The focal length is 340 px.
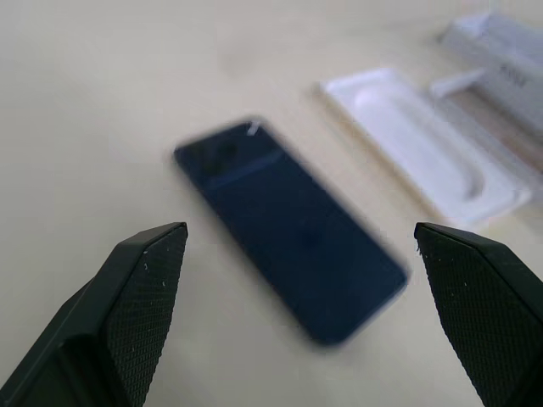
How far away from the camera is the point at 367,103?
0.29 metres

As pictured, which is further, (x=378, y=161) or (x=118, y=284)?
(x=378, y=161)

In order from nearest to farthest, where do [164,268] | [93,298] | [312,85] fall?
[93,298]
[164,268]
[312,85]

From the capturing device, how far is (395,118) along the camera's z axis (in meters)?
0.28

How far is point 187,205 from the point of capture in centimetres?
19.4

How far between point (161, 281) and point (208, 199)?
4.64 inches

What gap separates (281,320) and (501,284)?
10.8 centimetres

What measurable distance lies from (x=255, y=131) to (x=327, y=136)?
56mm

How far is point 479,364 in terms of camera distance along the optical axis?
0.231 feet

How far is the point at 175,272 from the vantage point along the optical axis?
91mm

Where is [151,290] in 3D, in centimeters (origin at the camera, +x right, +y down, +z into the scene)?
(-2.6, 1.9, 7.4)

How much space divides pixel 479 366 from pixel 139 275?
75 millimetres

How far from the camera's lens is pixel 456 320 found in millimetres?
80

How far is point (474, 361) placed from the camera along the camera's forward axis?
72mm

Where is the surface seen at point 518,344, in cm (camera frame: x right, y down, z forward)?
(4.6, 2.6, 6.0)

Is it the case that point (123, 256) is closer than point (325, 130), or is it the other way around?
point (123, 256)

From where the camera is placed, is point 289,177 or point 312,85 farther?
point 312,85

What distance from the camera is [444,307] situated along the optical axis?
8.5 centimetres

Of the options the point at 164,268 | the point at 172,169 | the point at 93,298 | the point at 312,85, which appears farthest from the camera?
the point at 312,85

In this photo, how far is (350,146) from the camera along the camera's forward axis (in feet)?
0.83

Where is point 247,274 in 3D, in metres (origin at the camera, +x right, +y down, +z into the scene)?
(-0.012, 0.036, 0.171)

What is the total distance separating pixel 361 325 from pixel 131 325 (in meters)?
0.12

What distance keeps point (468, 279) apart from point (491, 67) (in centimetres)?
37.2
